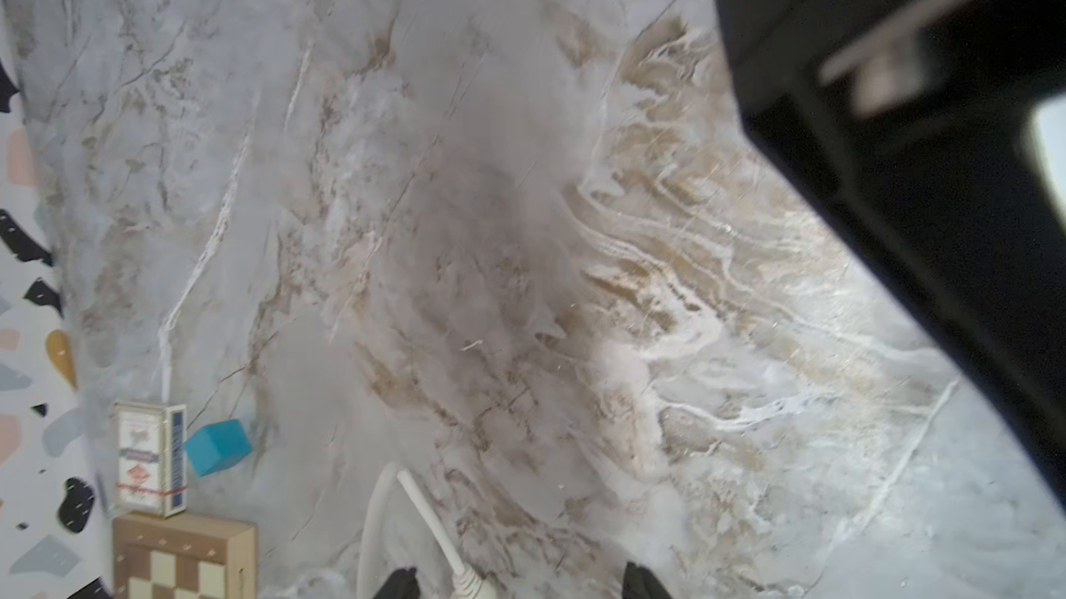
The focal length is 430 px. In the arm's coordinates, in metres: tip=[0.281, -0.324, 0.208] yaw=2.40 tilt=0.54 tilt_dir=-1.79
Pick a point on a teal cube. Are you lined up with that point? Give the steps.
Teal cube: pixel (215, 448)
Going straight down, the gripper lands at: (605, 427)
Error right in the picture ≈ -0.294 m
Error up in the picture ≈ -0.023 m
Picture right, in the arm's axes = (cos(yaw), sin(yaw)) = (cos(2.40), sin(2.40)) = (-0.737, 0.675)
Picture up, in the arm's axes = (-sin(yaw), cos(yaw)) = (-0.675, -0.737)
Move = error right × picture right + error up × picture up = -0.294 × (-0.737, 0.675) + (-0.023) × (-0.675, -0.737) = (0.232, -0.181) m
Goal = tip + move = (0.281, -0.324) + (0.232, -0.181) = (0.513, -0.505) m
Length of the move = √(0.232² + (-0.181)²) = 0.294 m
Lined up (within 0.02 m)? 0.294 ≥ 0.02, so no
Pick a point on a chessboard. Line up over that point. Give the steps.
Chessboard: pixel (186, 558)
Going straight down, the gripper lands at: (605, 427)
Error right in the picture ≈ -0.327 m
Error up in the picture ≈ -0.107 m
Picture right, in the arm's axes = (cos(yaw), sin(yaw)) = (cos(2.40), sin(2.40)) = (-0.737, 0.675)
Picture up, in the arm's axes = (-sin(yaw), cos(yaw)) = (-0.675, -0.737)
Move = error right × picture right + error up × picture up = -0.327 × (-0.737, 0.675) + (-0.107) × (-0.675, -0.737) = (0.313, -0.142) m
Goal = tip + move = (0.281, -0.324) + (0.313, -0.142) = (0.594, -0.466) m
Length of the move = √(0.313² + (-0.142)²) = 0.344 m
Lined up already (within 0.02 m)? 0.344 ≥ 0.02, so no
